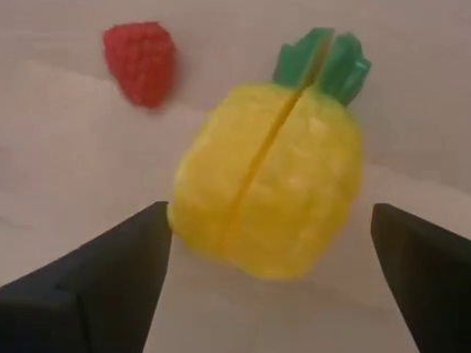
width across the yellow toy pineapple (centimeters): 4
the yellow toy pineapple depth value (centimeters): 9
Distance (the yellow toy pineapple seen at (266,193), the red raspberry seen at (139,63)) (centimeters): 6
